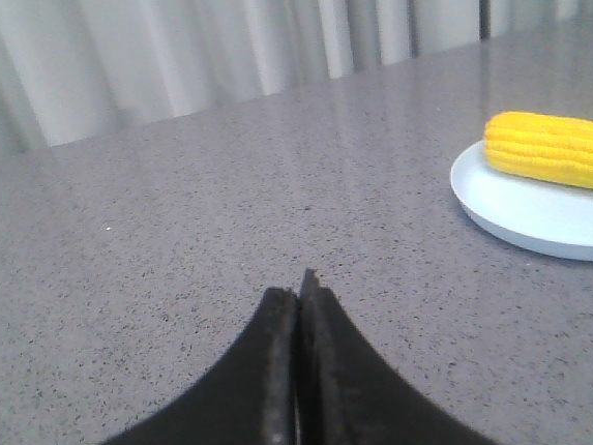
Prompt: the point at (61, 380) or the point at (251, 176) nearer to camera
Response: The point at (61, 380).

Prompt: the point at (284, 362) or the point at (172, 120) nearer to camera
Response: The point at (284, 362).

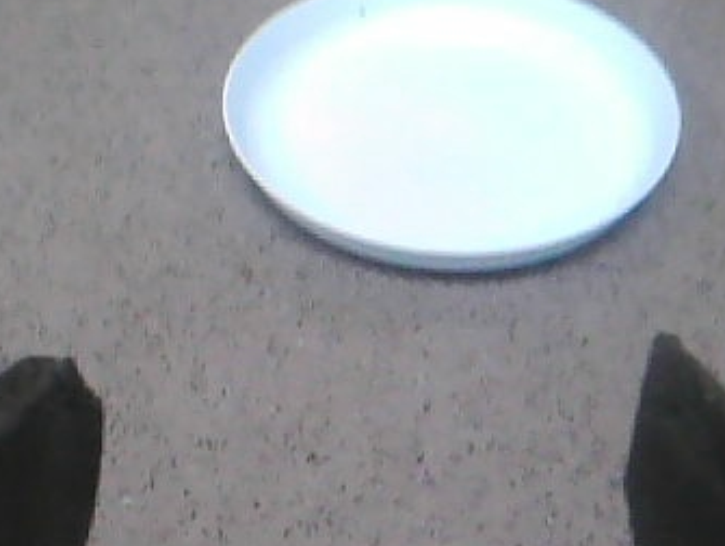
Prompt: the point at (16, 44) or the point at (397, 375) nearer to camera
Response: The point at (397, 375).

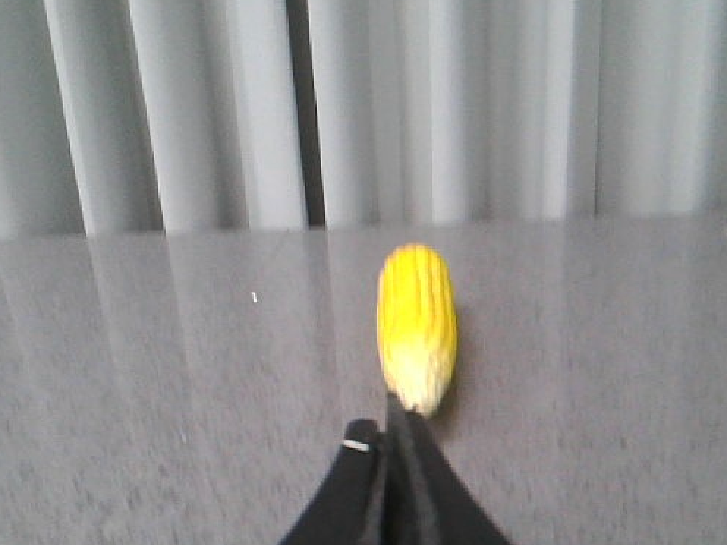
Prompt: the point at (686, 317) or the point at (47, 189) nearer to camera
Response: The point at (686, 317).

